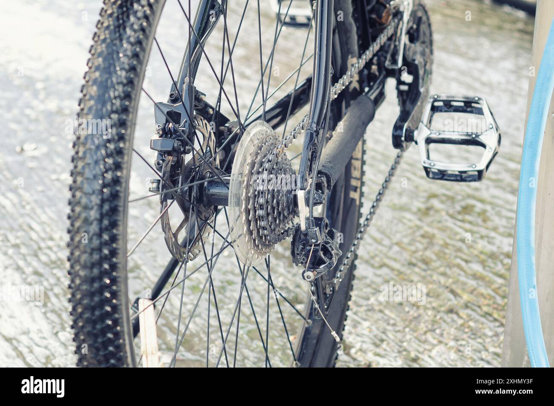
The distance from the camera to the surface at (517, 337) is 1.14 metres.
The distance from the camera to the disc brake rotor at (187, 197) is 0.97 metres.
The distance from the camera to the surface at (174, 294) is 1.40 metres.
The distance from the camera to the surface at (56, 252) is 1.46 metres.
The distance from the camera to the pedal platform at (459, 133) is 1.21 metres.
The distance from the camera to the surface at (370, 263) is 1.47 metres.
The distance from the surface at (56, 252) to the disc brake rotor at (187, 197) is 0.55 metres.
